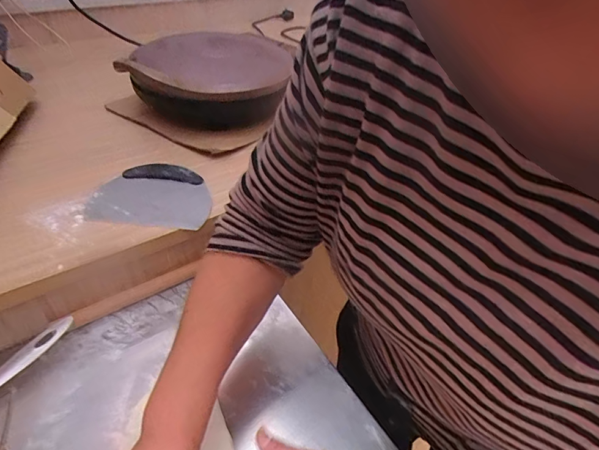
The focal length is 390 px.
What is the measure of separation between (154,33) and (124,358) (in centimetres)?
106.5

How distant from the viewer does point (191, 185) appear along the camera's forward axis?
1.856 ft

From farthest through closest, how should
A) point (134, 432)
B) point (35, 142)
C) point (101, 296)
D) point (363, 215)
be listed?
point (35, 142), point (101, 296), point (134, 432), point (363, 215)

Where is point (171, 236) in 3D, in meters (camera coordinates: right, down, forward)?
(-0.164, 0.015, 0.504)

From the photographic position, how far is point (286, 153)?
0.339m

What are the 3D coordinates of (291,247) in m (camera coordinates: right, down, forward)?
(-0.008, 0.023, 0.405)

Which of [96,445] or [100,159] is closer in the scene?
[96,445]

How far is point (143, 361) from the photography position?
0.469m

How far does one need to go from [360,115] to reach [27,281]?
0.393m

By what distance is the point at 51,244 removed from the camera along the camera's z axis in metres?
0.468

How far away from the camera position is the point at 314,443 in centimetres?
41.6

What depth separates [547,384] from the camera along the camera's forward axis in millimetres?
214

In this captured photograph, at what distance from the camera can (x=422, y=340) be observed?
27.1cm

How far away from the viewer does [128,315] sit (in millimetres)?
507

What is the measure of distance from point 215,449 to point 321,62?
35.7 centimetres

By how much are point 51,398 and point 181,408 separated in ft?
0.656

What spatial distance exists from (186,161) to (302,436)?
1.372 ft

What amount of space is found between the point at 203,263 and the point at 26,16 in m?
0.828

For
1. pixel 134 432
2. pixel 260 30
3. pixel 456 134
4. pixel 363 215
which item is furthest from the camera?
pixel 260 30

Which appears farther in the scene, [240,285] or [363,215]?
[240,285]

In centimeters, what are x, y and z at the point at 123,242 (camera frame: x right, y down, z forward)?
(-21.3, 2.1, 47.8)

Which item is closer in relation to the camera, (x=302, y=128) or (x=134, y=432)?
(x=302, y=128)

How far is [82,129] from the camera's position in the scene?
0.640 m
